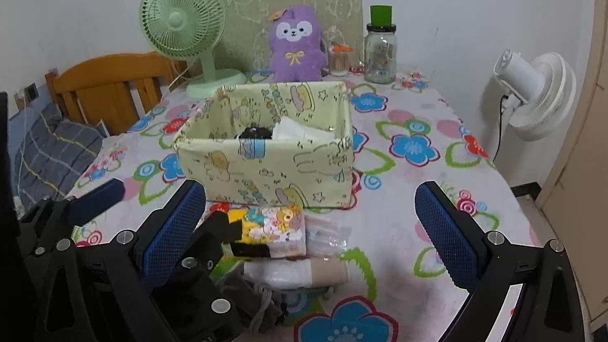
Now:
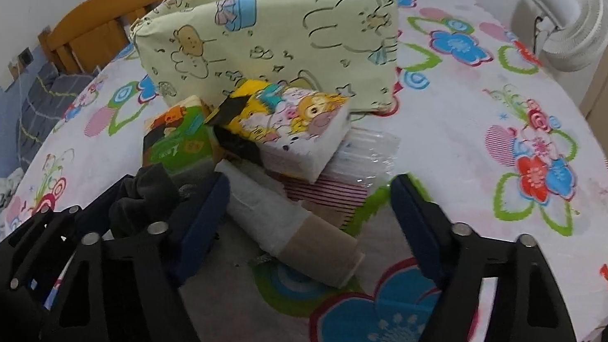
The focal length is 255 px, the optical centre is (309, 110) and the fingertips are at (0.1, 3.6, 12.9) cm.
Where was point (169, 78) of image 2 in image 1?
[200, 177]
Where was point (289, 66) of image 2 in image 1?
[284, 181]
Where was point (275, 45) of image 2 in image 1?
[275, 169]
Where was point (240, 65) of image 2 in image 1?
[252, 177]
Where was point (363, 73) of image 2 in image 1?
[329, 186]
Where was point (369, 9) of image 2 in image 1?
[333, 153]
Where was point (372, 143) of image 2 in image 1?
[332, 233]
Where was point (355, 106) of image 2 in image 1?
[325, 204]
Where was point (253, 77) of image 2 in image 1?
[259, 186]
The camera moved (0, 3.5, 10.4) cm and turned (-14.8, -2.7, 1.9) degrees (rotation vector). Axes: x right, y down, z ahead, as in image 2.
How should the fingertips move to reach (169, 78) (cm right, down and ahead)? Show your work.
Same point in image 1: (200, 177)
Lens distortion: too large to triangulate
Estimated depth ≈ 17.7 cm
Right of the camera ≈ -11.0 cm
Down from the camera ≈ -2.5 cm
Offset = (right, down, depth) - fingertips = (-11.0, -2.5, 17.7) - (0.1, 3.6, 12.9) = (-11.1, -6.1, 4.8) cm
Between the fingers? no
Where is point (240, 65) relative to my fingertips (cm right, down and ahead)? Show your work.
Same point in image 1: (252, 177)
Lens distortion: too large to triangulate
Estimated depth ≈ 16.7 cm
Right of the camera ≈ -4.7 cm
Down from the camera ≈ -3.0 cm
Offset = (right, down, depth) - fingertips = (-4.7, -3.0, 16.7) - (0.1, 3.6, 12.9) = (-4.8, -6.6, 3.8) cm
Between the fingers? no
